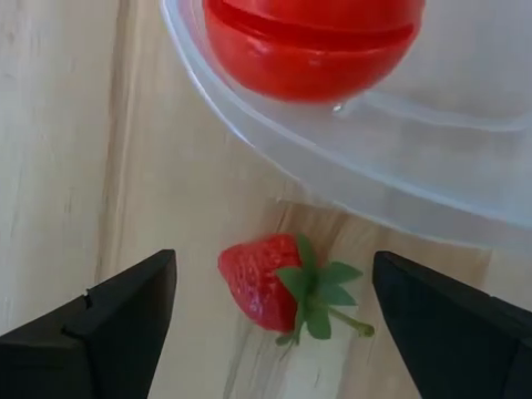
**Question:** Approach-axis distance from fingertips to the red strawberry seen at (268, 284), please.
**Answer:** The red strawberry seen at (268, 284) is 1.4 cm ahead.

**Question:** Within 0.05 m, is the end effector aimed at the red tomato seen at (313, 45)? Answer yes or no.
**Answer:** No.

